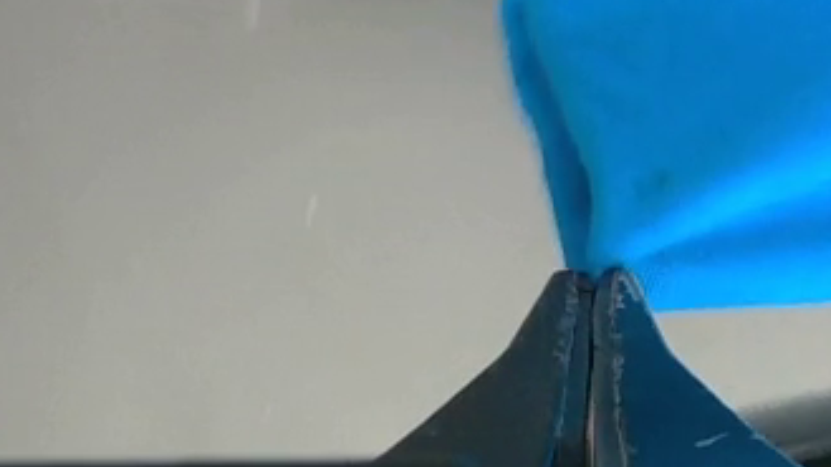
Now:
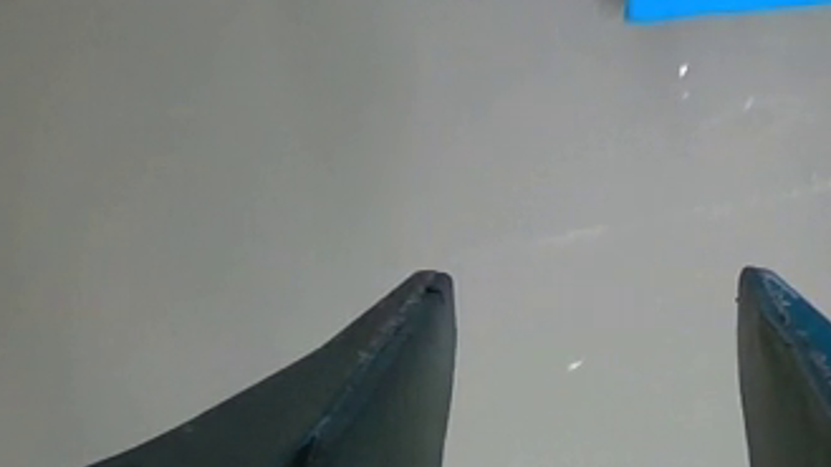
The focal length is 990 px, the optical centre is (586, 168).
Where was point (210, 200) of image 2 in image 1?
out of view
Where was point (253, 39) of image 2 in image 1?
out of view
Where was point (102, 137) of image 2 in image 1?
out of view
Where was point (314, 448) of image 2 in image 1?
on the gripper
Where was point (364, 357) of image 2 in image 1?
on the gripper
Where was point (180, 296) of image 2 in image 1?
out of view
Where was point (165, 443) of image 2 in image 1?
on the gripper
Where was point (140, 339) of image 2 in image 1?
out of view
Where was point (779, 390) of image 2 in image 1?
on the gripper
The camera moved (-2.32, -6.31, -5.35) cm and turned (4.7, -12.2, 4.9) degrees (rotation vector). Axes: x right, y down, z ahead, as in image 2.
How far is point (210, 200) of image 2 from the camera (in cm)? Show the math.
Match in image 1: out of view, so can't triangulate
Depth by eye ≈ 26.4 cm
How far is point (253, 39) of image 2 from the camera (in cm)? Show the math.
Match in image 1: out of view, so can't triangulate
Depth by eye ≈ 25.2 cm
